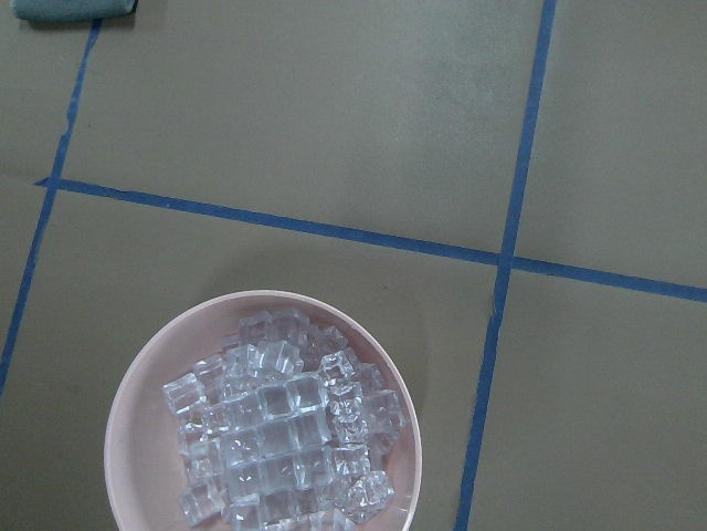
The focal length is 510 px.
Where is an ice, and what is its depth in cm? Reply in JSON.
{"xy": [185, 392], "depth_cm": 37.1}
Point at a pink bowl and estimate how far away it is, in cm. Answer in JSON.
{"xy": [146, 480], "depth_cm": 35.3}
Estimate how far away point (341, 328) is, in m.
0.350
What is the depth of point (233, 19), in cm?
46.3
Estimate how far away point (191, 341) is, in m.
0.360
